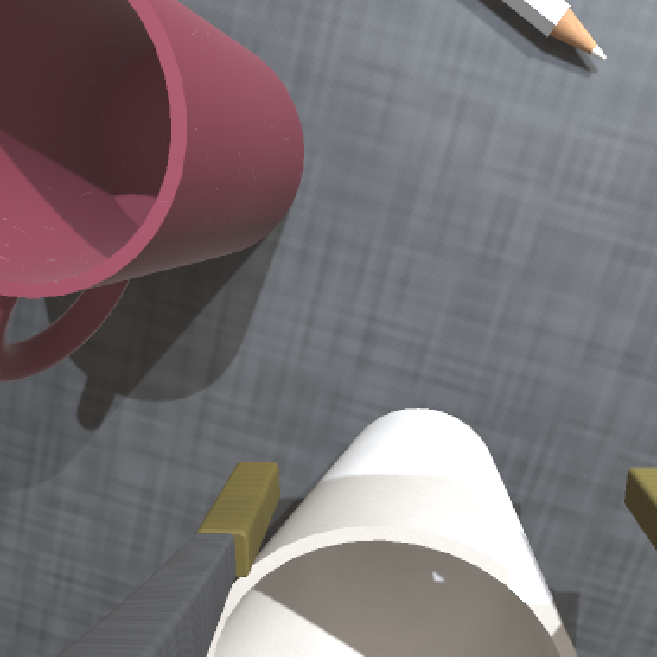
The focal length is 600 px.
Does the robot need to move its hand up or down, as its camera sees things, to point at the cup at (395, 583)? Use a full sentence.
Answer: In image space, the end effector points at the cup at (395, 583) after moving down.
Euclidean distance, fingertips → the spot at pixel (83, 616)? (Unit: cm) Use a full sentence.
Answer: The gap between the jaw tips and the spot at pixel (83, 616) is about 20.2cm.
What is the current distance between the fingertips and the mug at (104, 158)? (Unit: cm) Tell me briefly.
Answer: Distance from the fingertips to the mug at (104, 158): 15.8cm.
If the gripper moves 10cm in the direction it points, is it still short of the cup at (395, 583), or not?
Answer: no
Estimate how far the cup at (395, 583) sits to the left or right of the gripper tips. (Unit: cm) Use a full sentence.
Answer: The left-right offset of the cup at (395, 583) with respect to the end effector is 1.3cm left.
